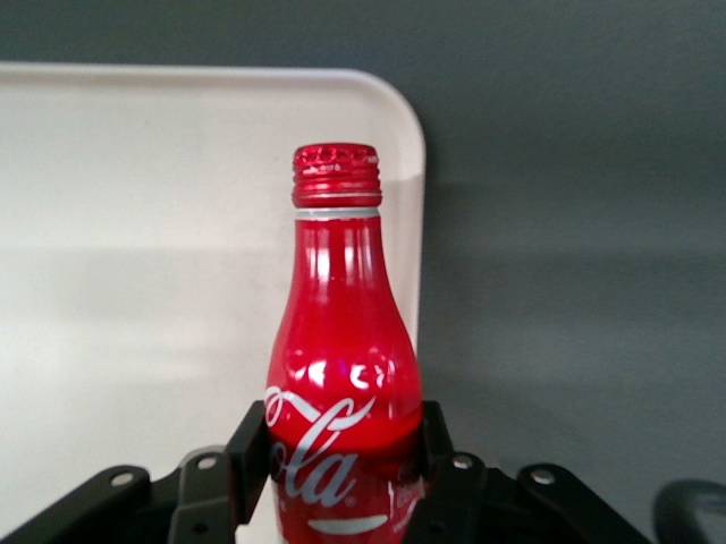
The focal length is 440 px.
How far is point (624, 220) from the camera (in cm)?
19.8
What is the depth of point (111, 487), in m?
0.097
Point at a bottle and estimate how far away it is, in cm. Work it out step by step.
Pixel: (344, 380)
Edges: (275, 344), (410, 342)
Size in pixels = √((410 − 275)² + (344 − 342)²) = 135 px
Real size ≈ 4.1 cm
Depth = focal length × real size ÷ size in pixels = 440 × 4.1 ÷ 135 = 13.4 cm
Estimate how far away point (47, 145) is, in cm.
19.8
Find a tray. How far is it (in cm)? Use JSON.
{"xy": [148, 215], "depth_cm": 20.1}
